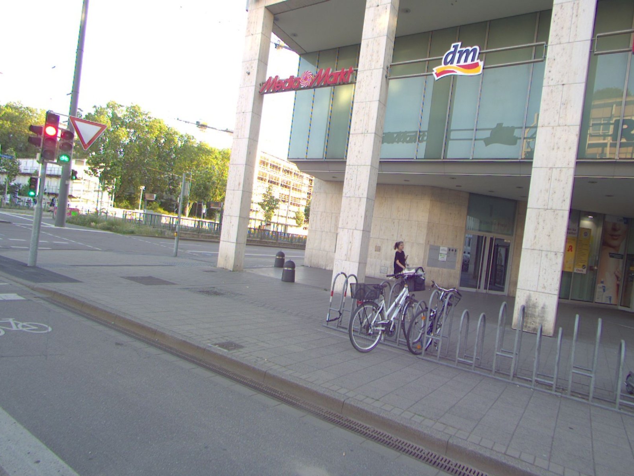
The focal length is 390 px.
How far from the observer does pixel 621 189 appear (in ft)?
39.1

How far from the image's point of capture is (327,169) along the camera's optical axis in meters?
16.7

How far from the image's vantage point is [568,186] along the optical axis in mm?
8343

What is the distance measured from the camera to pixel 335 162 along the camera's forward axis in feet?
53.3

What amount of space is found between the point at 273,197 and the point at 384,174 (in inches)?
1322

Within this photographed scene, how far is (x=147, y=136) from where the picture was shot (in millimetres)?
80784

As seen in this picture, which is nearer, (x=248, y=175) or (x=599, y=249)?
(x=248, y=175)

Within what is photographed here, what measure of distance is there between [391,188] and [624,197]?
28.4 ft

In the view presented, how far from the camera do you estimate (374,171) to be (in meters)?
11.5

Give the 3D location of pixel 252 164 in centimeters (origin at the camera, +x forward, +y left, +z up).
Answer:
(1450, 232, 256)

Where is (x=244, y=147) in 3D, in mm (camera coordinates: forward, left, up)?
(14309, 2583, 3104)

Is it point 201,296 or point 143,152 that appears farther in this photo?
point 143,152

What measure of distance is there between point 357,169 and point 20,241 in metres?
12.9

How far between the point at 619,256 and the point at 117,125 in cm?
8311

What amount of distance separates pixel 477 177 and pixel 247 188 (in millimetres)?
8177

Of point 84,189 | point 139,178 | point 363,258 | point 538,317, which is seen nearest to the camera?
point 538,317

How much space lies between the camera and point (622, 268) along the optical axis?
17.4 metres

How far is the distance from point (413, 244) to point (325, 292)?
256 inches

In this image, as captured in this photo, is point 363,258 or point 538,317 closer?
point 538,317

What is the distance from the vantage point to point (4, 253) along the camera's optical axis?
39.5 ft

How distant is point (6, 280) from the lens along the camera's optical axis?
26.8 ft

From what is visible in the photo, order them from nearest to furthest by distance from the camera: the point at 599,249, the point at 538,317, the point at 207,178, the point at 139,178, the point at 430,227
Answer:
the point at 538,317 → the point at 430,227 → the point at 599,249 → the point at 207,178 → the point at 139,178

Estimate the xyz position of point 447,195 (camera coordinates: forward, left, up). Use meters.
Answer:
(16.57, -5.64, 1.76)
